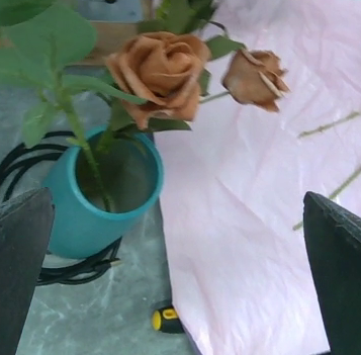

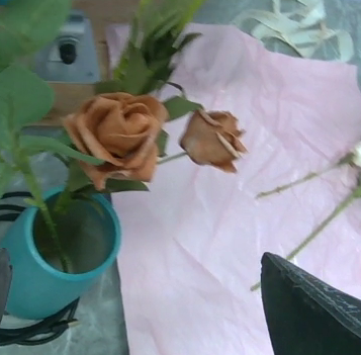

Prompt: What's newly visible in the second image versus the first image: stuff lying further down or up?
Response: up

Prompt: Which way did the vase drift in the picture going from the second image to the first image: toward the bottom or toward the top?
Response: toward the top

